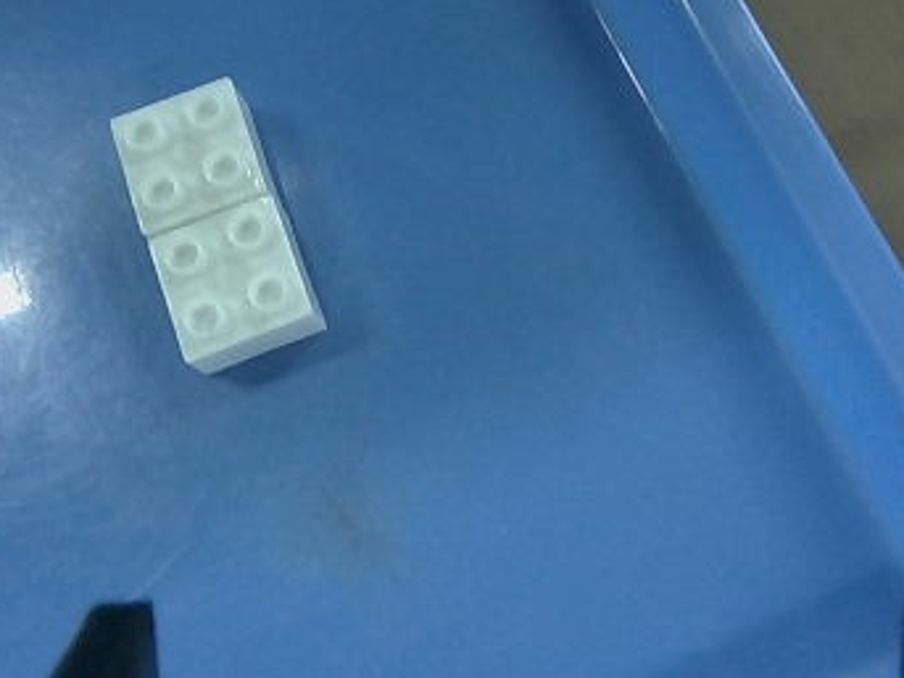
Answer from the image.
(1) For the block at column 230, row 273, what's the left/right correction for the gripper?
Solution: left by 6.0 centimetres
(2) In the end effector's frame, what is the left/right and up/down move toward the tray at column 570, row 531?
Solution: right by 1.9 centimetres, then down by 3.2 centimetres
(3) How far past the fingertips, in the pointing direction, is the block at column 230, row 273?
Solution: roughly 12.8 centimetres
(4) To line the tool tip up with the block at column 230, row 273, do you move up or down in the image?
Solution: up
